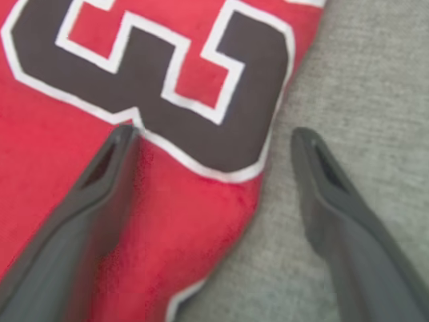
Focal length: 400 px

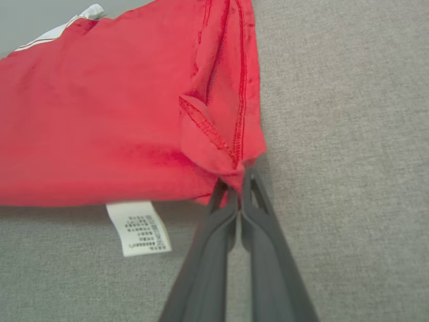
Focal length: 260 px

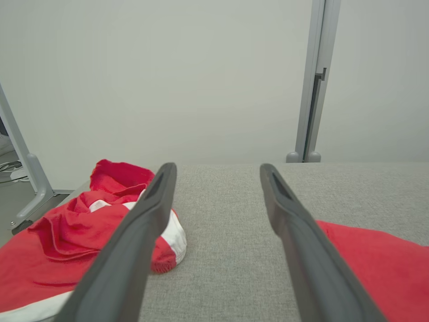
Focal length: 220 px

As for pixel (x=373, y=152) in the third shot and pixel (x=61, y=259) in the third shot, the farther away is pixel (x=373, y=152) in the third shot.
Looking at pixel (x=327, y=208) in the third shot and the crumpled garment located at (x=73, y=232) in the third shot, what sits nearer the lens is the crumpled garment located at (x=73, y=232) in the third shot.
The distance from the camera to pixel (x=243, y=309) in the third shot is 19.0 cm.
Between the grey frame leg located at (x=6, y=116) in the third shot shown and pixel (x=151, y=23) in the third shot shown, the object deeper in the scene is the grey frame leg located at (x=6, y=116) in the third shot shown.
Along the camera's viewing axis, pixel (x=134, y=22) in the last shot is 58.6 cm out.
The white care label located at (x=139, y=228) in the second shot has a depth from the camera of 14.7 cm.
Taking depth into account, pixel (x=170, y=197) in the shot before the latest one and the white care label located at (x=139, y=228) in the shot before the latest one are 2.5 cm apart.
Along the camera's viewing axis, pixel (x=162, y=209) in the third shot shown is 8.3 cm out.
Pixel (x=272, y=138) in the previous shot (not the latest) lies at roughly 17.6 cm from the camera.
